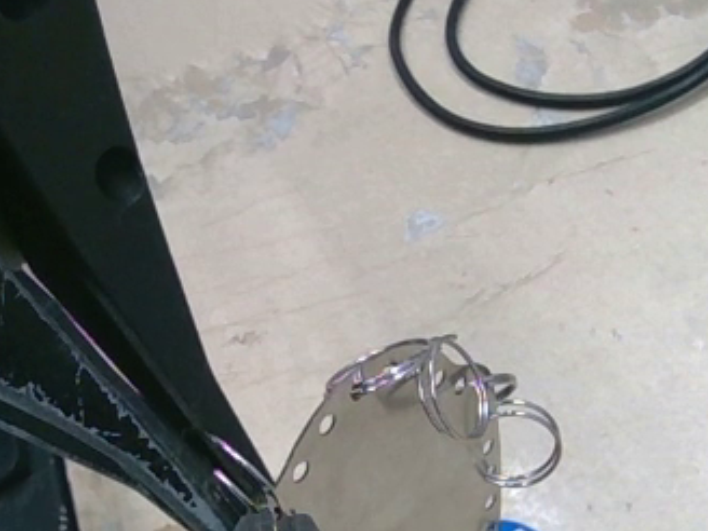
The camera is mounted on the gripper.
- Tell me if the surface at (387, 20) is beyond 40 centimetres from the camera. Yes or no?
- Yes.
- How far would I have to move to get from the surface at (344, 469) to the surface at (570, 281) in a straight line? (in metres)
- ~0.20 metres.
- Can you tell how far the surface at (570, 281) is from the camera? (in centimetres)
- ~35 centimetres.
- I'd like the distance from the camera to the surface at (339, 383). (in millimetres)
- ~170 millimetres.
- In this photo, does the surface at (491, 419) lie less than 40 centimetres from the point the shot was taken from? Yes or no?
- Yes.
